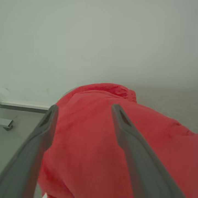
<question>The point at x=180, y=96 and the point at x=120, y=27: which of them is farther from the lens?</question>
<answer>the point at x=120, y=27</answer>
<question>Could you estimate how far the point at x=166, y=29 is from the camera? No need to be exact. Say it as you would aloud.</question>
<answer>three hundred eighty-eight millimetres</answer>
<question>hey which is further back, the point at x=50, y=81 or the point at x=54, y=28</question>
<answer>the point at x=50, y=81</answer>
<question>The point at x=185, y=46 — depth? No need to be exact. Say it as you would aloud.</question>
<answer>four hundred eight millimetres</answer>
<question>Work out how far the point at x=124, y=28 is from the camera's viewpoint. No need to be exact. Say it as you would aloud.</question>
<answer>four hundred millimetres</answer>
